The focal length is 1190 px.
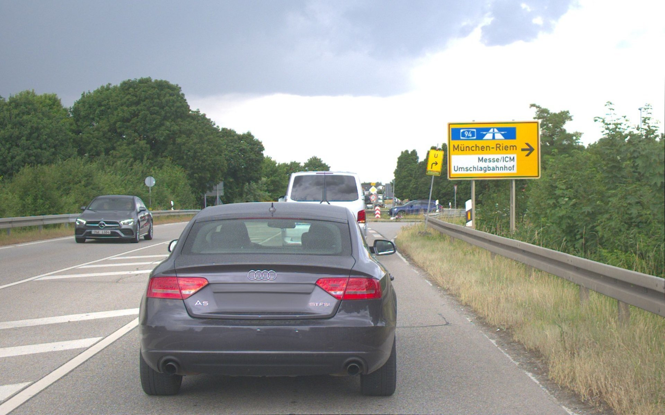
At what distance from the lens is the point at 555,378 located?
367 inches

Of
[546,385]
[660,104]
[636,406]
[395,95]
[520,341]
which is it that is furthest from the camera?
[395,95]

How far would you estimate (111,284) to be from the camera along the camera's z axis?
1885 centimetres

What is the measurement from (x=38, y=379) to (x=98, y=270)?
1278 cm

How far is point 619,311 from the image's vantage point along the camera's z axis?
453 inches

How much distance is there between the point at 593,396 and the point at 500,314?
5.22 meters

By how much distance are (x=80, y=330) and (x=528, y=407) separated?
5949mm

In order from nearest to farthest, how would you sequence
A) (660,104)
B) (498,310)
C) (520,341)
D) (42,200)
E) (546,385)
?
(546,385)
(520,341)
(498,310)
(660,104)
(42,200)

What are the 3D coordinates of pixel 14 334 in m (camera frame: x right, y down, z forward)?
(-3.28, 1.35, 12.32)

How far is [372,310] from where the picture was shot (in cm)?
763

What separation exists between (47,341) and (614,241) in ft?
31.0

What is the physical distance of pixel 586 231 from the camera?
22.3 meters

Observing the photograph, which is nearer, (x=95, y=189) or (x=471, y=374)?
(x=471, y=374)

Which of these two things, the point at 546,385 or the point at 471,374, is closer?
the point at 546,385

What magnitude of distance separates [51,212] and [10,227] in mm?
12825

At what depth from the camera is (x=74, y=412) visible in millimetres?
8054

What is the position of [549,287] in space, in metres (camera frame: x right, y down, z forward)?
(2.83, 1.08, 15.29)

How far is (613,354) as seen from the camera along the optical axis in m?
9.40

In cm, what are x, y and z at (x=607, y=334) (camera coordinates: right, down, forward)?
(241, 113, 1030)

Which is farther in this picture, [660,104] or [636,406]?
[660,104]

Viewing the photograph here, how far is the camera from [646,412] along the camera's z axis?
7.44 m

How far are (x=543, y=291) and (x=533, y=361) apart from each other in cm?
434

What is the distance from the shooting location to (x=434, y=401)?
8529mm
